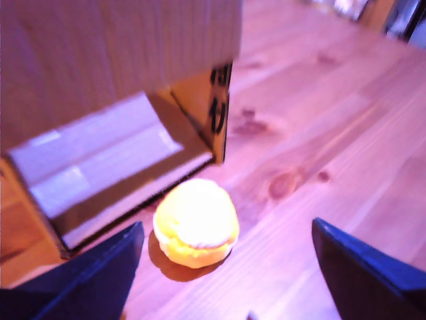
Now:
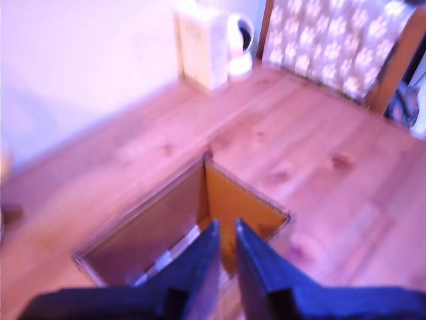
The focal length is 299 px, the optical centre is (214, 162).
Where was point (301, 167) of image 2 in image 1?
[279, 60]
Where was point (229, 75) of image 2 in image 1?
out of view
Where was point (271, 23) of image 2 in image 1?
out of view
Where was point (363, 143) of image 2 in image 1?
[354, 47]
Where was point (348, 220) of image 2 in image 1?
[330, 105]
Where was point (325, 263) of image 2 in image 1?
[297, 140]
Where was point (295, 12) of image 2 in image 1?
out of view
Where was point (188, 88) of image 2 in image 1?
out of view
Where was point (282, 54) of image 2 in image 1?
out of view
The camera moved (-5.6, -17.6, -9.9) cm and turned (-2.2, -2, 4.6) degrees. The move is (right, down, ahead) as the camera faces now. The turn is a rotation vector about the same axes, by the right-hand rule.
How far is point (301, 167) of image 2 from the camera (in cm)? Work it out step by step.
In image 1: (279, 60)
Lens distortion: small
Without the rotation = (279, 60) rotated by (2.2, 2, -4.6) degrees = (282, 41)
Parallax in y = 41 - 167 = -126 px
Pixels from centre = 41 - 162 = -121 px
Depth = (focal length × move down - pixels from centre × move ahead) / parallax = (299 × (-17.6) - (-121) × (-9.9)) / (-126) = (-5262.4 - 1197.9) / (-126) = -6460.3 / (-126) = 51.3 cm
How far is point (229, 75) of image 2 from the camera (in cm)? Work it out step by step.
In image 1: out of view, so can't triangulate
Estimated depth ≈ 70.7 cm
